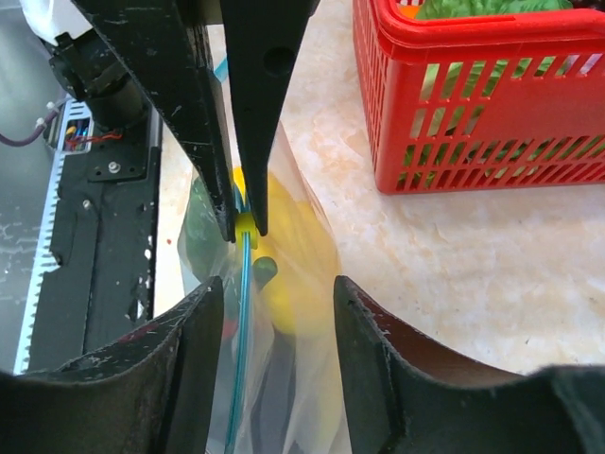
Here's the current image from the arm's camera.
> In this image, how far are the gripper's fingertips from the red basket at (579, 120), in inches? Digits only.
12.6
